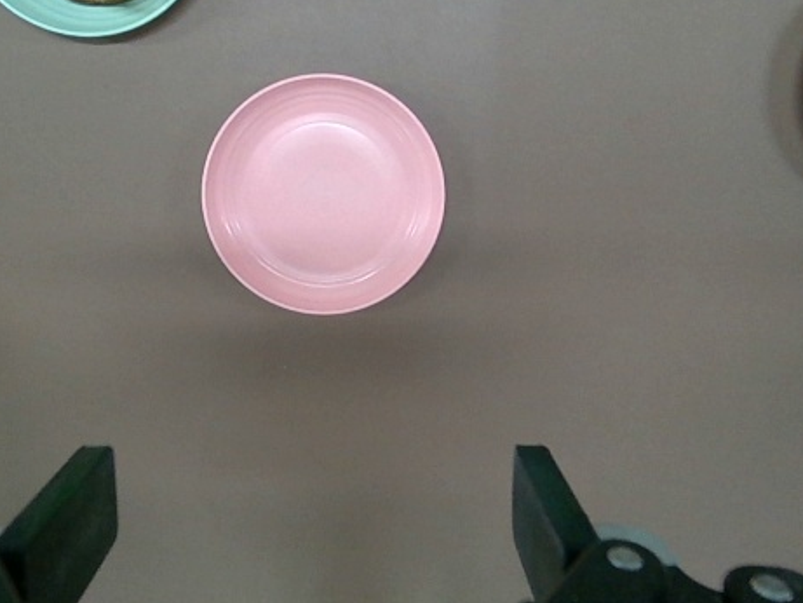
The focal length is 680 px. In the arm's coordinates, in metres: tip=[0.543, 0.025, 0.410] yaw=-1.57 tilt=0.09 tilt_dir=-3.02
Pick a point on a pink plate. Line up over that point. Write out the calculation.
Pink plate: pixel (324, 194)
Going straight down, the gripper lands at: (341, 191)
Offset right in the picture: about -0.014 m
Offset up in the picture: about -0.003 m
Picture right, in the arm's axes = (cos(yaw), sin(yaw)) = (cos(-1.57), sin(-1.57)) = (0.001, -1.000)
Picture up, in the arm's axes = (-sin(yaw), cos(yaw)) = (1.000, 0.001)
Move = offset right * picture right + offset up * picture up = -0.014 * (0.001, -1.000) + (-0.003) * (1.000, 0.001) = (-0.003, 0.014) m
New position = tip + move = (0.543, 0.025) + (-0.003, 0.014) = (0.540, 0.039) m
Distance to move = sqrt((-0.003)^2 + 0.014^2) = 0.014 m
Lined up before moving (within 0.02 m)? 0.014 < 0.02, so yes
